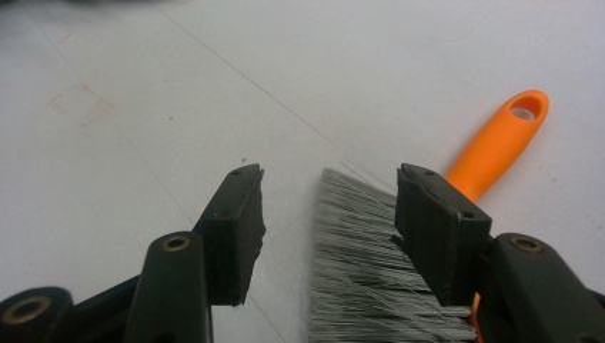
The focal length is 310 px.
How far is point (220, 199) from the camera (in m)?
0.08
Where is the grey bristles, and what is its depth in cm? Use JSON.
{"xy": [357, 270], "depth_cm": 15.0}
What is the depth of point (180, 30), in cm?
26.6
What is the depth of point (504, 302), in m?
0.06
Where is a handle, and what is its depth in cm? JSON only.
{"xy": [507, 136], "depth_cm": 17.8}
